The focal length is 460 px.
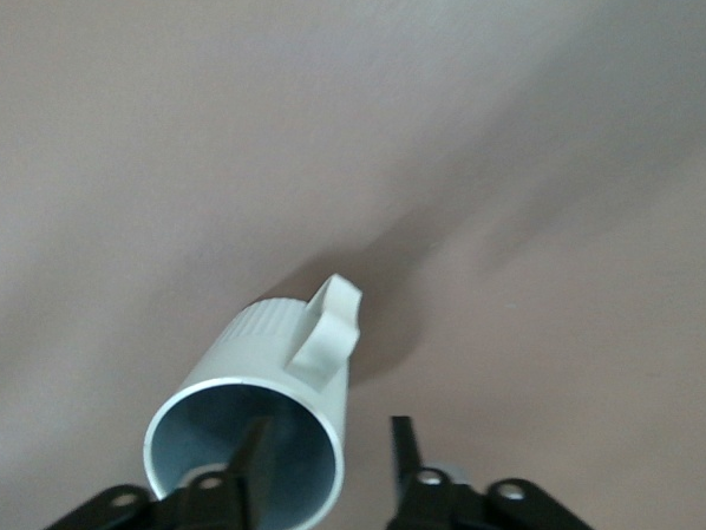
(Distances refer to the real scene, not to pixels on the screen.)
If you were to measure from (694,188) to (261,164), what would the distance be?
0.237 m

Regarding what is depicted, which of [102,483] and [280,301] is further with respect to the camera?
[102,483]

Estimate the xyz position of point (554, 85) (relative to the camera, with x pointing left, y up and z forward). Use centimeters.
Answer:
(-10.4, 9.3, 23.3)

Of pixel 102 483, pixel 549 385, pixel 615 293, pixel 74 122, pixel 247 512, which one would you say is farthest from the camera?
pixel 102 483

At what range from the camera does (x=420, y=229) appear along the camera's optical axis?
0.259m

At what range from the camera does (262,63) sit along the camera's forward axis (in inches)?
9.33

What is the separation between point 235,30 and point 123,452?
273 mm

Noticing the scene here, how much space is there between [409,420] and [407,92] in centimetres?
16.6

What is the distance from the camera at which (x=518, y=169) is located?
247 millimetres

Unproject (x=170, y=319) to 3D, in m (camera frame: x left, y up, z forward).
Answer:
(0.109, -0.033, 0.275)

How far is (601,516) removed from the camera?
31.1cm

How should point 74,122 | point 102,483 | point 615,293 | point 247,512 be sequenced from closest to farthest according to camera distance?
point 247,512, point 74,122, point 615,293, point 102,483

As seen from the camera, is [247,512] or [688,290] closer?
[247,512]

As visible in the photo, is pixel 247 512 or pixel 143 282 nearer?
pixel 247 512

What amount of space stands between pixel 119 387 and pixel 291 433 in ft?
0.422

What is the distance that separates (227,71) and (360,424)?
8.72 inches

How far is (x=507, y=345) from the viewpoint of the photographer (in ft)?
0.912

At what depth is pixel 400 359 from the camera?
27.8 centimetres

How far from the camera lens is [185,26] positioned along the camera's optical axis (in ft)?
0.761

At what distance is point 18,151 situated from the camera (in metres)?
0.249

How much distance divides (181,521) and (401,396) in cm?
20.1

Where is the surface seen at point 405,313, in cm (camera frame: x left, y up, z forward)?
(-3.1, -2.9, 27.2)

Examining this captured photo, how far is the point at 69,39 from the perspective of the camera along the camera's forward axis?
0.232 meters
